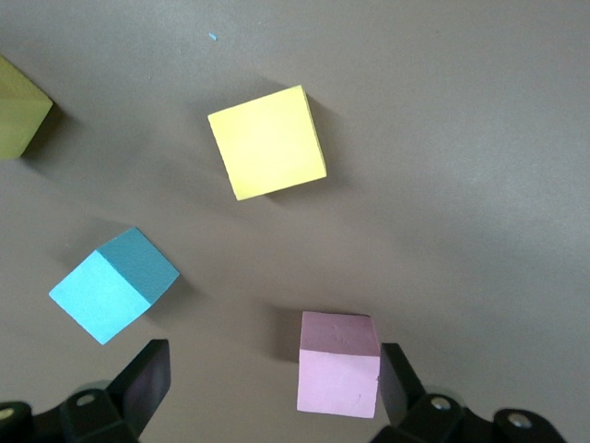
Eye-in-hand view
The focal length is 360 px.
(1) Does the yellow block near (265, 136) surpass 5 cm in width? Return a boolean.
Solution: true
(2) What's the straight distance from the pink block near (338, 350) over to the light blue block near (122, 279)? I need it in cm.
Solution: around 17.6 cm
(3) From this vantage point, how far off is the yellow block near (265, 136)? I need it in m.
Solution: around 0.231 m
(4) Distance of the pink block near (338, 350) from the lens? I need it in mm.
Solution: around 281 mm
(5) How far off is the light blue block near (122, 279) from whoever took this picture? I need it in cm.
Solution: around 27.1 cm
